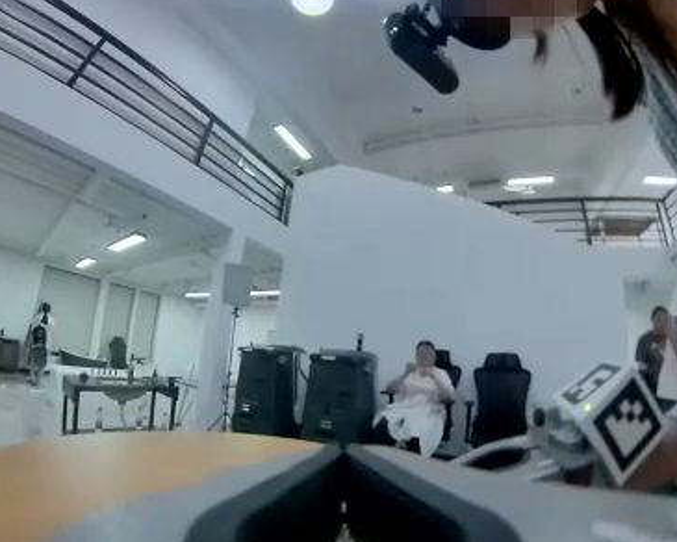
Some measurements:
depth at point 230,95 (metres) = 3.09
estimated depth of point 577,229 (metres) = 3.40
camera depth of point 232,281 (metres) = 2.28
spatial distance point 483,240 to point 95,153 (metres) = 3.27
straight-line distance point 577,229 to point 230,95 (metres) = 4.96
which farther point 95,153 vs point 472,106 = point 472,106
